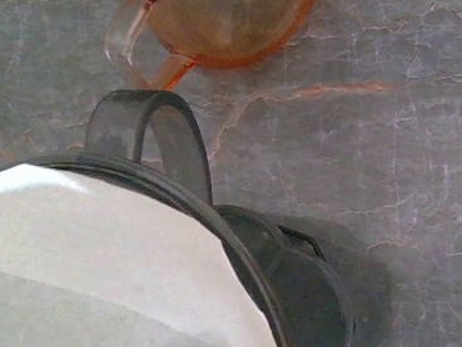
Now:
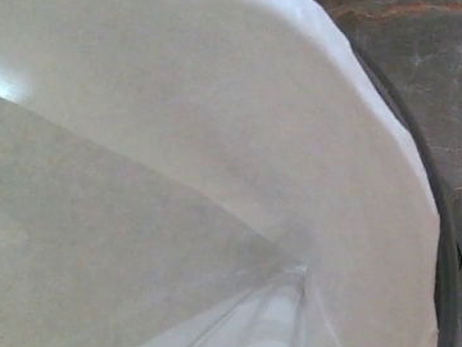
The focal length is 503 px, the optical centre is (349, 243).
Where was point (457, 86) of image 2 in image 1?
[360, 156]
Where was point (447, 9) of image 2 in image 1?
[344, 90]
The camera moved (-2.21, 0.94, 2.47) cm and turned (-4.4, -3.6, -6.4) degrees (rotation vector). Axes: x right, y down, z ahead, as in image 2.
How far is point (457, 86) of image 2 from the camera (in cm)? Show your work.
Match in image 1: (360, 156)
Lens distortion: small
With the camera's turn undone = (360, 156) rotated by (4.4, 3.6, 6.4) degrees = (404, 119)
Parallax in x = 404 - 457 = -53 px
Pixels from centre = 404 - 349 = 55 px
Depth = (focal length × move right - pixels from centre × move ahead) / parallax = (503 × (-2.21) - 55 × 2.47) / (-53) = (-1111.63 - 135.85) / (-53) = -1247.48 / (-53) = 23.5 cm
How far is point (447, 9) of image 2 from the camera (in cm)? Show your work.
Match in image 1: (344, 90)
Lens distortion: small
With the camera's turn undone = (344, 90) rotated by (4.4, 3.6, 6.4) degrees = (396, 49)
Parallax in x = 396 - 447 = -51 px
Pixels from centre = 396 - 349 = 47 px
Depth = (focal length × move right - pixels from centre × move ahead) / parallax = (503 × (-2.21) - 47 × 2.47) / (-51) = (-1111.63 - 116.09) / (-51) = -1227.72 / (-51) = 24.1 cm
